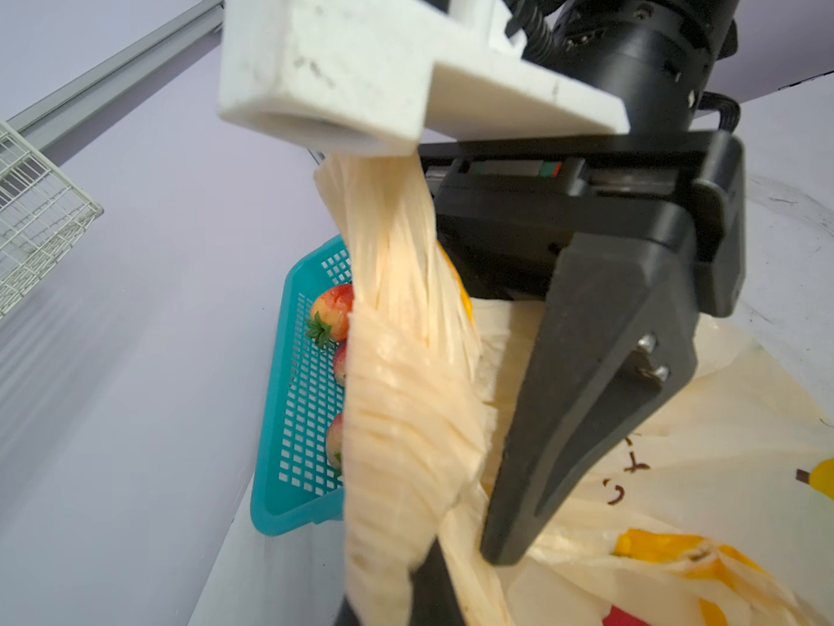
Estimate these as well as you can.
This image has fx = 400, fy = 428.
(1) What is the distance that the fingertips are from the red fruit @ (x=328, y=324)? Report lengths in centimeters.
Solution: It measures 39.3 centimeters.
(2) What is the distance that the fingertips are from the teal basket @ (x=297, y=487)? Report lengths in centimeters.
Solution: It measures 29.9 centimeters.
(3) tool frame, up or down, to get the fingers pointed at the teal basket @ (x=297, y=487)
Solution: You'd move down.
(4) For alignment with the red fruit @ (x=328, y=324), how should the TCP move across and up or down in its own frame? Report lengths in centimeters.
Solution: It's 8.4 centimeters to the left and 16.0 centimeters down.
